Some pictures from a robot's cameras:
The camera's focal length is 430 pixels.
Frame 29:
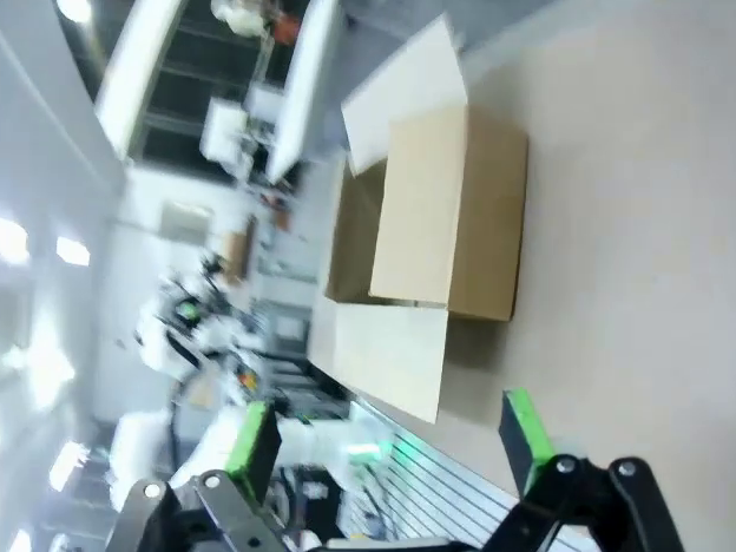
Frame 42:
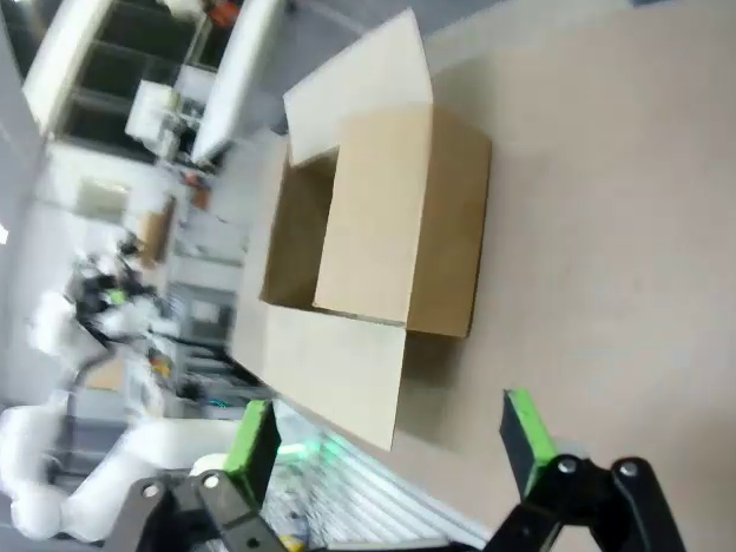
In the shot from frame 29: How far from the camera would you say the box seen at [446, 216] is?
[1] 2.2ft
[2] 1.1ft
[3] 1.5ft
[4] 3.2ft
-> 3
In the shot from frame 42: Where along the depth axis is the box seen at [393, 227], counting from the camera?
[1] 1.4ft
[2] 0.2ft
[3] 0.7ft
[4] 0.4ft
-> 1
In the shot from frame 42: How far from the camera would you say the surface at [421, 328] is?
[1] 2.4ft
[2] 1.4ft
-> 2
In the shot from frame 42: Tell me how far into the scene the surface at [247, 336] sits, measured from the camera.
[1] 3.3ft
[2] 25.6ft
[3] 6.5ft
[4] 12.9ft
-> 1
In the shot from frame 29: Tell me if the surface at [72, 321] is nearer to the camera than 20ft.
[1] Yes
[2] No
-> 1
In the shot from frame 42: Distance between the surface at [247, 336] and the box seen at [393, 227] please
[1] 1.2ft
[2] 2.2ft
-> 2
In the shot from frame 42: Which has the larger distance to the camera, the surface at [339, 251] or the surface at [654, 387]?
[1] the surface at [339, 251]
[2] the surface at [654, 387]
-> 1
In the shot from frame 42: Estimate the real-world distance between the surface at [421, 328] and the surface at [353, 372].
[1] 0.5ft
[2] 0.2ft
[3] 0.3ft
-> 3
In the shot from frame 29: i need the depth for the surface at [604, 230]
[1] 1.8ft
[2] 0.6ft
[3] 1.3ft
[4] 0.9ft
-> 3
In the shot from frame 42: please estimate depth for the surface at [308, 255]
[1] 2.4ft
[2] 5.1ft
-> 1
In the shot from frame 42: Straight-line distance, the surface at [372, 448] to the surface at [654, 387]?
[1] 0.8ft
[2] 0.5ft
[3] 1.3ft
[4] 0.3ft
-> 3
